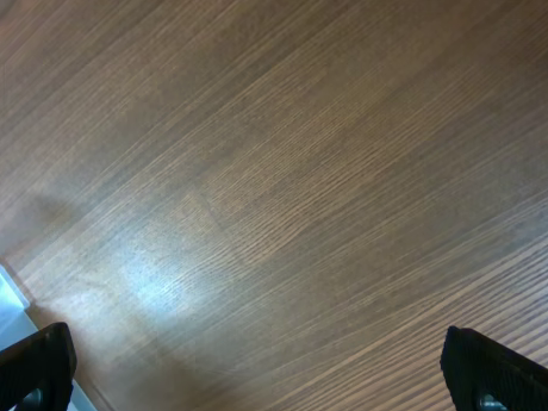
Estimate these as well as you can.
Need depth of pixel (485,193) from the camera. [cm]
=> About 32.6 cm.
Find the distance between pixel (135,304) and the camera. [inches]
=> It's roughly 16.1 in from the lens.
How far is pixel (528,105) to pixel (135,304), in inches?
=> Approximately 16.2 in.
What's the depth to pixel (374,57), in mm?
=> Its depth is about 337 mm.
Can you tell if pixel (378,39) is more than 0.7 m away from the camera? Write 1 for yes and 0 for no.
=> 0
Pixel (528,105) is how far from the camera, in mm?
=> Its depth is about 314 mm.
